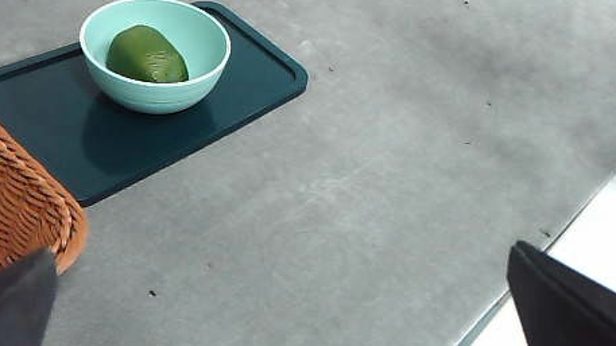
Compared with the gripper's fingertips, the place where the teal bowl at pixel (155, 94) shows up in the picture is higher.
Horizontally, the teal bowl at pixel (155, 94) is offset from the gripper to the left.
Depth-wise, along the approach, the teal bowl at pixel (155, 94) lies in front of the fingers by 36 cm.
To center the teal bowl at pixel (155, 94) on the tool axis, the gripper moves 10 cm to the left and 8 cm down.
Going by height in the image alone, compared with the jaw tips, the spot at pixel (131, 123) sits higher.
